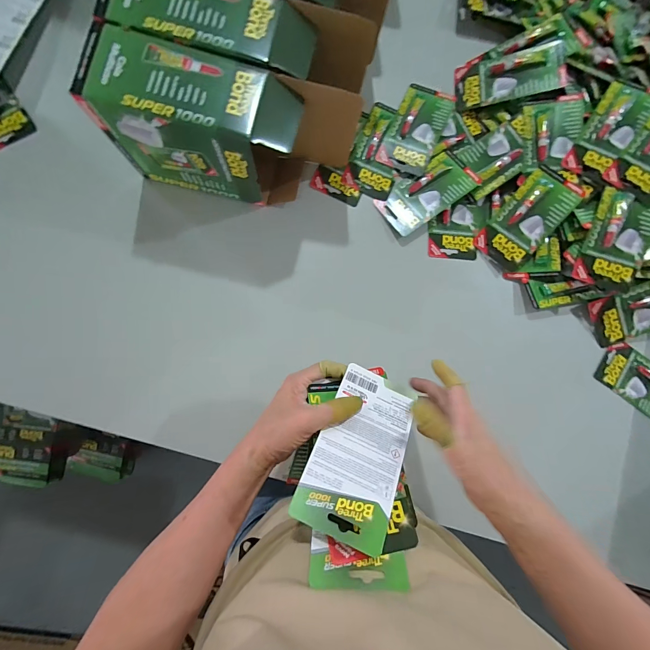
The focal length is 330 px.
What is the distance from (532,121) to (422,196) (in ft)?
0.701

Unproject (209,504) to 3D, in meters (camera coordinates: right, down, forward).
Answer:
(-0.112, 0.174, 0.319)

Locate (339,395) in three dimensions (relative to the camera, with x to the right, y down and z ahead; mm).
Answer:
(15, 76, 356)

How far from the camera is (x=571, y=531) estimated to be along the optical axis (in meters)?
0.280

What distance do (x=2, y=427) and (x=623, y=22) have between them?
5.042 ft

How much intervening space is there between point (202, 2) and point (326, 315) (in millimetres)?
427

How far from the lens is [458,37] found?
59.3 centimetres

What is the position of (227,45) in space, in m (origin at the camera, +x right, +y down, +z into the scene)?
(-0.111, -0.316, 0.371)

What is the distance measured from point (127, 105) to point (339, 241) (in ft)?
1.055

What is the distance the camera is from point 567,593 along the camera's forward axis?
269mm

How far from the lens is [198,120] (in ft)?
1.176

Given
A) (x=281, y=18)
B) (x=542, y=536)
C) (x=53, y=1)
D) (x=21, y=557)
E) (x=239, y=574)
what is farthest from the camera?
(x=21, y=557)

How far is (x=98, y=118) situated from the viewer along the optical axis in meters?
0.382

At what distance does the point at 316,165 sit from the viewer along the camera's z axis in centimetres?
55.2

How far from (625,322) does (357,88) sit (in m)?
0.572

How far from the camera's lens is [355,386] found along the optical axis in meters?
0.366

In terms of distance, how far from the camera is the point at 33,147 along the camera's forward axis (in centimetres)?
49.6

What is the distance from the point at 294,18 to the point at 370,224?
0.905 ft

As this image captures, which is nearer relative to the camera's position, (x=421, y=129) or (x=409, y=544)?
(x=409, y=544)

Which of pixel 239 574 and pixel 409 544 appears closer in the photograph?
pixel 409 544

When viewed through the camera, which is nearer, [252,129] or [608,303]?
[252,129]

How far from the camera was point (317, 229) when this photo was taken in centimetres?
54.2

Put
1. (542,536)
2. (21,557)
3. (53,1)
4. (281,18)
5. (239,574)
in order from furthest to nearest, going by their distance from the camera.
(21,557)
(53,1)
(281,18)
(239,574)
(542,536)
